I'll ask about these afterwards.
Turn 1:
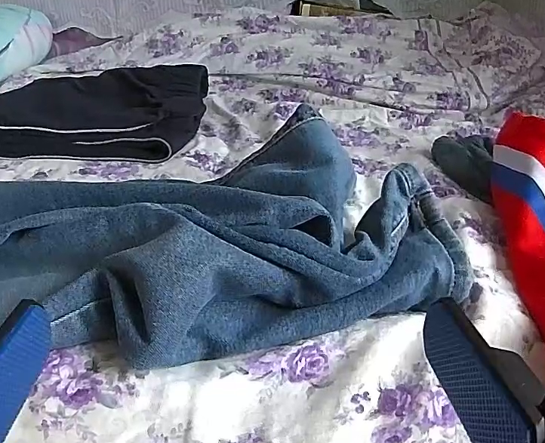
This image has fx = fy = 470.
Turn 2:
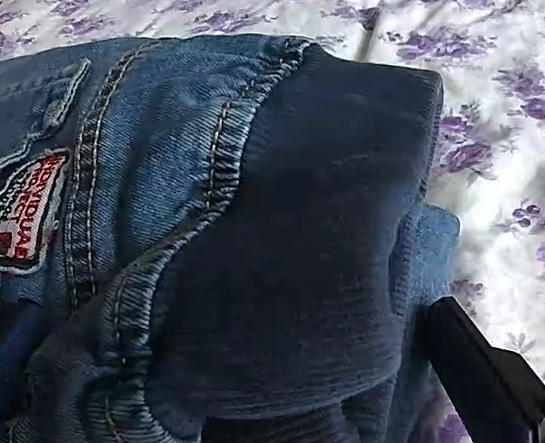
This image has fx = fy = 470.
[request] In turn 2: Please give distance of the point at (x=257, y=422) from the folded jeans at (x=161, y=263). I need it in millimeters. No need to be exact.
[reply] about 35 millimeters
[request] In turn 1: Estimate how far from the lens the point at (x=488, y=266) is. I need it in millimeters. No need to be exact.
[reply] about 284 millimeters
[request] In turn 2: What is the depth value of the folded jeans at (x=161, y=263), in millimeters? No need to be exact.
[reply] about 87 millimeters
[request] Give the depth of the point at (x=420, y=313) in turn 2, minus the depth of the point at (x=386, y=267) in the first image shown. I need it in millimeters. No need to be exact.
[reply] -128 millimeters
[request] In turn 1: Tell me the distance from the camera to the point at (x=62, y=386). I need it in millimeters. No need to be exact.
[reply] about 180 millimeters
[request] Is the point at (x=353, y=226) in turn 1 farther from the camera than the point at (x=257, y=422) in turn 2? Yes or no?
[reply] yes
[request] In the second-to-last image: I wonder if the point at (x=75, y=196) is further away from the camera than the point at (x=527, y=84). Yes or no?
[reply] no
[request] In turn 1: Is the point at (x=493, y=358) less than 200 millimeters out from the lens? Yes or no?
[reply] yes
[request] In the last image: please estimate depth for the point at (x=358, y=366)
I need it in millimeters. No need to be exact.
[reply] about 72 millimeters
